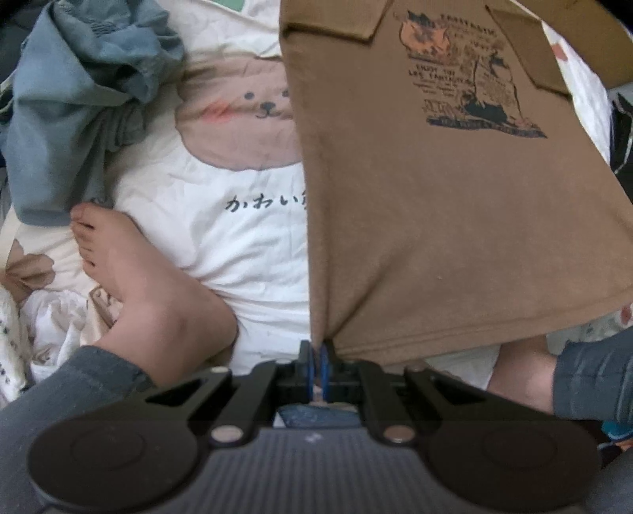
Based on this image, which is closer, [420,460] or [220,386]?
[420,460]

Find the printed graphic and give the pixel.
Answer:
[471, 75]

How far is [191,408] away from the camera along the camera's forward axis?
0.199ft

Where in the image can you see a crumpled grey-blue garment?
(79,95)

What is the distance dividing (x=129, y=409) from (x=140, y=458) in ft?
0.06

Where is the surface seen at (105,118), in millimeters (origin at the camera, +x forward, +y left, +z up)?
(202, 212, 151)

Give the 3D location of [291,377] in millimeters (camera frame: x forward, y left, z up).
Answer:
(94, 9, -37)

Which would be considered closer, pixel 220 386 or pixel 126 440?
pixel 126 440

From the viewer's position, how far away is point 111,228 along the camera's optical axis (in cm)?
23.1

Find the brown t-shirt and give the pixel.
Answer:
[435, 222]

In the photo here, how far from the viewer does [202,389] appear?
72mm

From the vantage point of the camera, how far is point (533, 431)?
44mm

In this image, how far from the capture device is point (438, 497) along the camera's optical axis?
3.5cm

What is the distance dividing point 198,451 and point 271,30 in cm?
39.3

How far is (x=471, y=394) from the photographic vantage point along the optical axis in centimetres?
6.9

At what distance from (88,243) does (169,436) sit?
0.941 feet

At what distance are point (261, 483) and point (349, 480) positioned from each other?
16 millimetres

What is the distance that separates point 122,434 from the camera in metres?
0.04

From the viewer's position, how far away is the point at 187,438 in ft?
0.16
